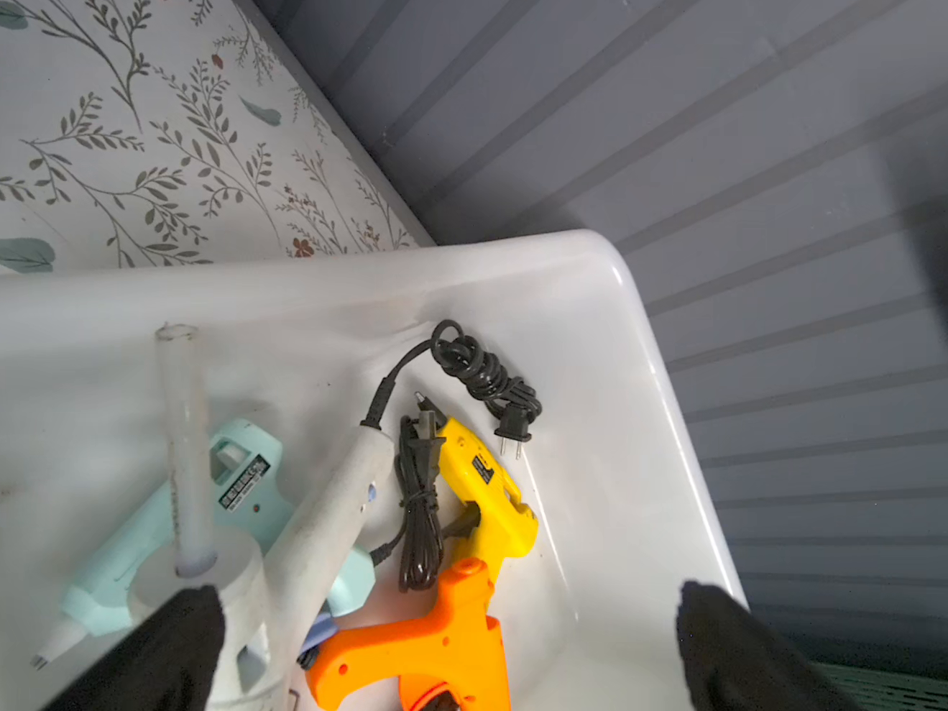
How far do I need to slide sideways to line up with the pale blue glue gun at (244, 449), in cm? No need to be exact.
10 centimeters to the left.
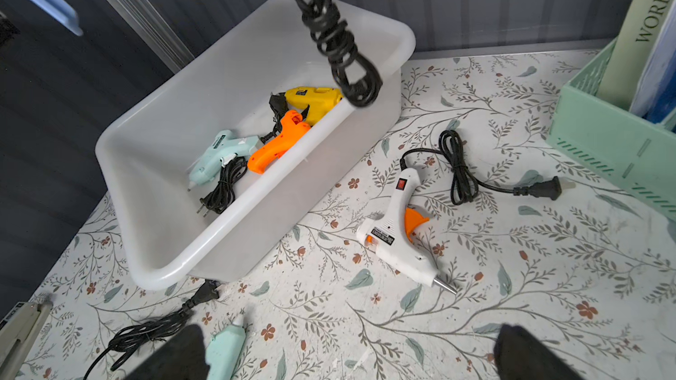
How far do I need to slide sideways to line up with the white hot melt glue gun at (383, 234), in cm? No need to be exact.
3 centimeters to the right.
